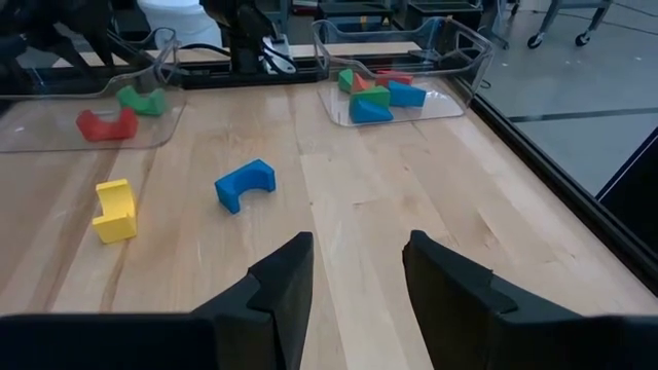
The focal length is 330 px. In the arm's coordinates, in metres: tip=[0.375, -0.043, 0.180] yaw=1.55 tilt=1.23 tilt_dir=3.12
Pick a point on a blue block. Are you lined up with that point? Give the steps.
Blue block: pixel (252, 176)
Spot straight below the gripper: below the image
Gap right in the image: about -0.101 m
Gap up in the image: about 0.225 m
Image right, in the arm's axes = (cos(yaw), sin(yaw)) = (cos(1.55), sin(1.55)) = (0.021, 1.000)
Image up, in the arm's axes = (-sin(yaw), cos(yaw)) = (-1.000, 0.021)
Move = gap right * image right + gap up * image up = -0.101 * (0.021, 1.000) + 0.225 * (-1.000, 0.021) = (-0.227, -0.096) m
Target = tip + move = (0.375, -0.043) + (-0.227, -0.096) = (0.148, -0.139) m
Length of the move = sqrt((-0.227)^2 + (-0.096)^2) = 0.246 m
Lined up (within 0.02 m)? 0.246 >= 0.02, so no
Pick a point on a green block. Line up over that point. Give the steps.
Green block: pixel (375, 96)
Spot straight below the gripper: below the image
Gap right in the image: about 0.057 m
Gap up in the image: about 0.415 m
Image right, in the arm's axes = (cos(yaw), sin(yaw)) = (cos(1.55), sin(1.55)) = (0.021, 1.000)
Image up, in the arm's axes = (-sin(yaw), cos(yaw)) = (-1.000, 0.021)
Move = gap right * image right + gap up * image up = 0.057 * (0.021, 1.000) + 0.415 * (-1.000, 0.021) = (-0.414, 0.066) m
Target = tip + move = (0.375, -0.043) + (-0.414, 0.066) = (-0.039, 0.023) m
Length of the move = sqrt((-0.414)^2 + 0.066^2) = 0.419 m
Already lined up (within 0.02 m)? 0.419 >= 0.02, so no
